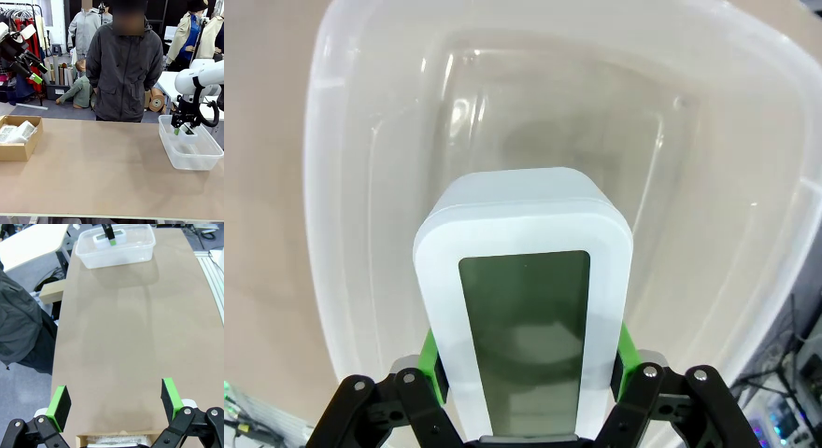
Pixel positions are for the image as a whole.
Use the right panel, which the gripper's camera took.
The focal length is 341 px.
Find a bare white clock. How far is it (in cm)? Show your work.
Pixel: (524, 308)
Endpoints: (424, 305), (623, 301)
Span in pixels = sqrt((623 - 424)^2 + (305 - 301)^2) = 199 px
Physical span: about 6.0 cm
Distance from the camera = focal length * physical span / span in pixels = 341 * 6.0 / 199 = 10.3 cm
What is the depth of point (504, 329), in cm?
10.3
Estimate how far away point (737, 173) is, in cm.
19.9
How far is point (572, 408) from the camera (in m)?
0.120
